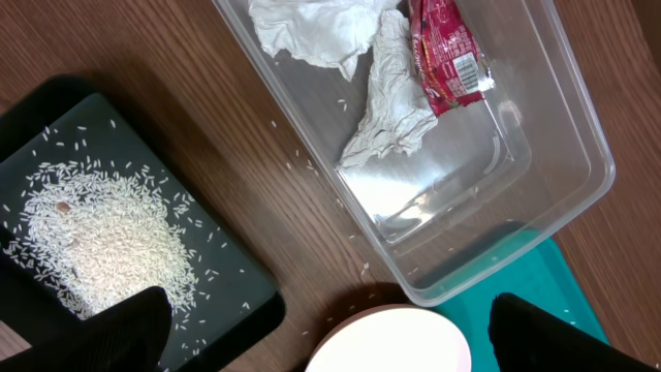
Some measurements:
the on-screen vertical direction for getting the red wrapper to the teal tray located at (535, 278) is down
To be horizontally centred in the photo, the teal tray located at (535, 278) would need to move left.
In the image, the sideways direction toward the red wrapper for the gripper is right.
